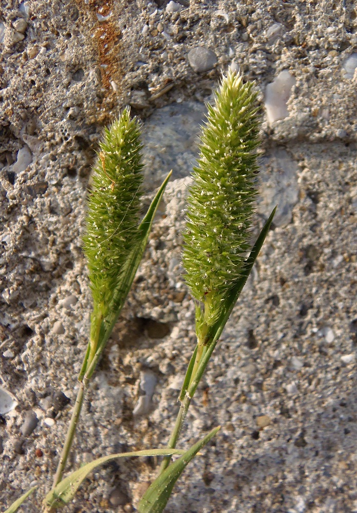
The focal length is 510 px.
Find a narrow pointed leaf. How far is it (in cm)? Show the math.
Pixel: (126, 278)
Edges: (80, 380), (169, 172)
Apparent size = sqrt((169 - 80)**2 + (380 - 172)**2) = 226 px
Real size ~ 3.7 cm
Distance from the camera = focal length * real size / apparent size = 510 * 3.7 / 226 = 8.3 cm
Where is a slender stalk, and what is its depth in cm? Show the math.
Pixel: (70, 433)
Edges: (55, 487), (85, 377)
Apparent size = sqrt((85 - 55)**2 + (487 - 377)**2) = 114 px
Real size ~ 1.8 cm
Distance from the camera = focal length * real size / apparent size = 510 * 1.8 / 114 = 8.1 cm
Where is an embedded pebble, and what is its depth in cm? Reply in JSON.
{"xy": [279, 96], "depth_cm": 8.6}
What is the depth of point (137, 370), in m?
0.090
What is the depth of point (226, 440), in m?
0.088
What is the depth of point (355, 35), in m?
0.086
